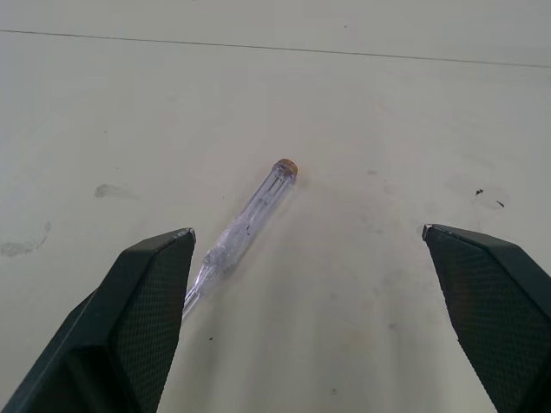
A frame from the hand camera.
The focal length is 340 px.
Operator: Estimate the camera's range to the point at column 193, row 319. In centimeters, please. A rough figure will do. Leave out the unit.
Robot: 15
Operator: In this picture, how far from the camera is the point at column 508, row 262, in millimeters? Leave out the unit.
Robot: 68
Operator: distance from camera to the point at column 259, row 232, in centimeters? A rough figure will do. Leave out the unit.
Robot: 18
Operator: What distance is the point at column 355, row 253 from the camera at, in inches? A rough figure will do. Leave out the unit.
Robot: 7
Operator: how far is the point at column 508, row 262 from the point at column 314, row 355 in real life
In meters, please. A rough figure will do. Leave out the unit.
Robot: 0.09
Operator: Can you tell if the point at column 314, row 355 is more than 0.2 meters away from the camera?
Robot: no
